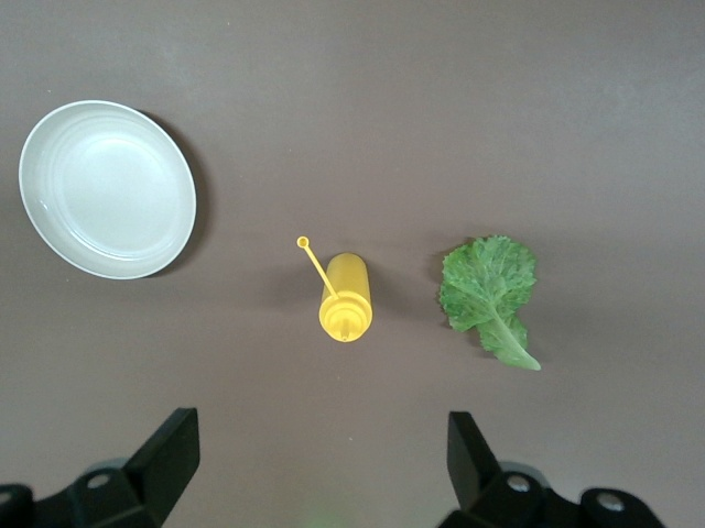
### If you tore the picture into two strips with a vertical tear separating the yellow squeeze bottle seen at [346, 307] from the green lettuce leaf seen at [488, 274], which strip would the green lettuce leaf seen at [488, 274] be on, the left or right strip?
Right

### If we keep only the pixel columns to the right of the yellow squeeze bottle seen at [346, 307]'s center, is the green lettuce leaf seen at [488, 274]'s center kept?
Yes

